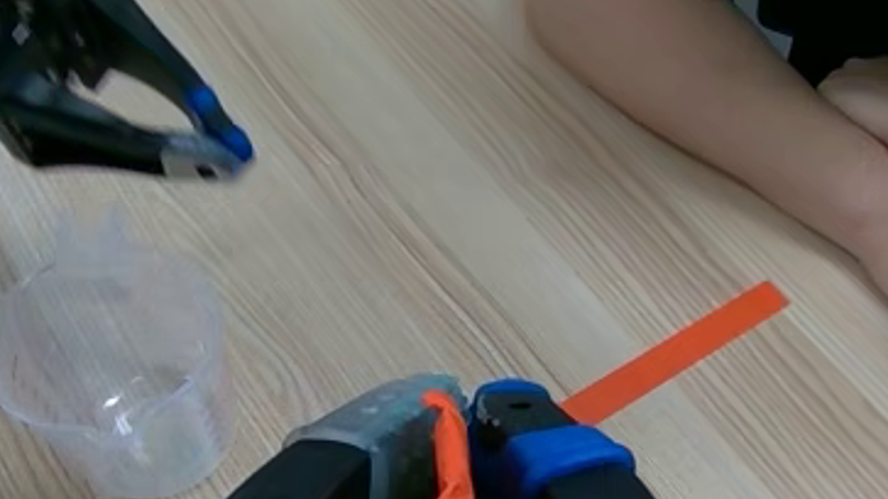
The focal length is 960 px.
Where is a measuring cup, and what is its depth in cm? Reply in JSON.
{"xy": [101, 351], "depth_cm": 45.3}
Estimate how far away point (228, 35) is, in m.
0.603
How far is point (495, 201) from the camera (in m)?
0.551
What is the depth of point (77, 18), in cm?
34.0
